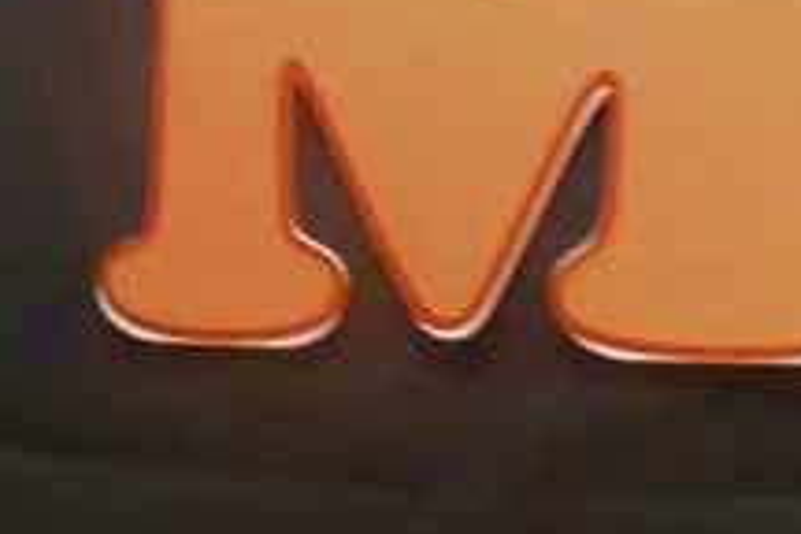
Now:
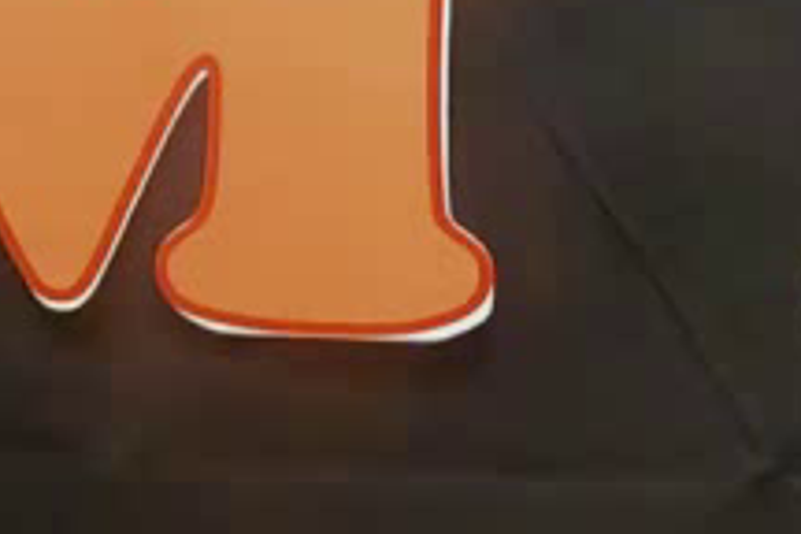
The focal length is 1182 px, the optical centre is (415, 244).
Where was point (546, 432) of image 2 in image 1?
out of view
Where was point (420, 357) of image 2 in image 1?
out of view
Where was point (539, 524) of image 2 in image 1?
out of view
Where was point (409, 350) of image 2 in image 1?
out of view
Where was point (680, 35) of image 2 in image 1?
out of view
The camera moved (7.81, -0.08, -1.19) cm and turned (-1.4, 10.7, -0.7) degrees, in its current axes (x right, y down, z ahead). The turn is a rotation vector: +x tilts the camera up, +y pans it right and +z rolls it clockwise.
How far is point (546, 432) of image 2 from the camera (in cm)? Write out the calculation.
Match in image 1: out of view, so can't triangulate
Depth ≈ 52.6 cm
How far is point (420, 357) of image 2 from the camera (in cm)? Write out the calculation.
Match in image 1: out of view, so can't triangulate
Depth ≈ 51.8 cm
